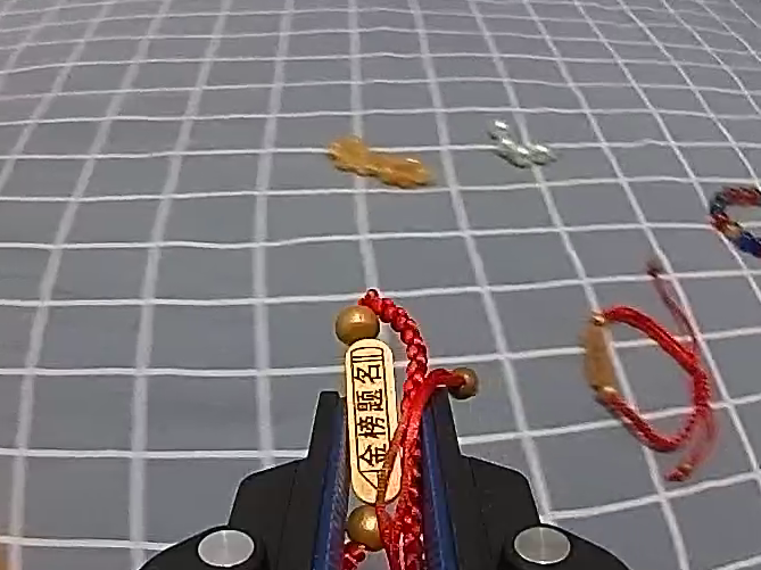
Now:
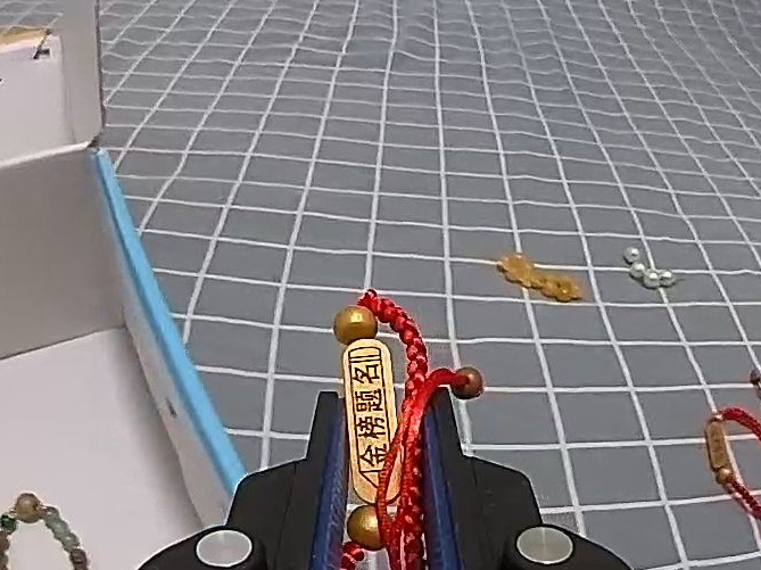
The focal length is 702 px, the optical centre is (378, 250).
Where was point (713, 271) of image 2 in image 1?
[605, 144]
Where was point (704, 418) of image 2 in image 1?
[582, 320]
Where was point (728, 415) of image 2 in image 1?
[615, 317]
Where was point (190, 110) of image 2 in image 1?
[21, 29]
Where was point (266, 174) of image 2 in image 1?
[83, 83]
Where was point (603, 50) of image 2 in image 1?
out of view
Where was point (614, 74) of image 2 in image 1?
out of view
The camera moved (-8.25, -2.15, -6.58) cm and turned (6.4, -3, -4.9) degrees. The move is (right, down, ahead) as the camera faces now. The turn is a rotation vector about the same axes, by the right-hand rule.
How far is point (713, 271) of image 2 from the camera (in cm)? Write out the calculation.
Match in image 1: (605, 144)
Lens distortion: too large to triangulate
Depth by eye ~ 47.0 cm
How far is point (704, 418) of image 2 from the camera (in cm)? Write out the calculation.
Match in image 1: (582, 320)
Lens distortion: too large to triangulate
Depth by eye ~ 35.8 cm
